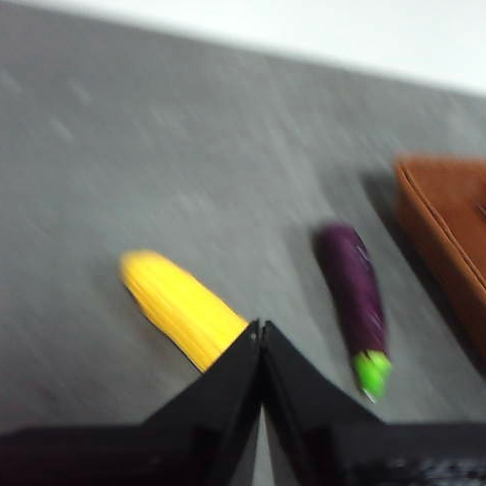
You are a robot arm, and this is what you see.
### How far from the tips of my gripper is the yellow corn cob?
19.2 centimetres

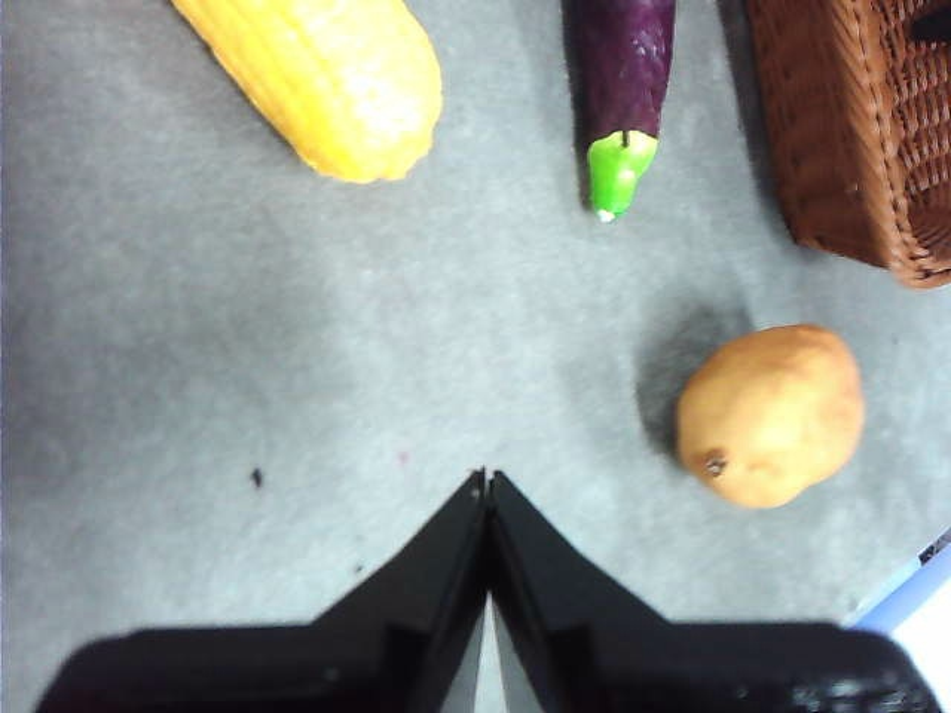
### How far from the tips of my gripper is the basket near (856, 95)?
26.6 centimetres

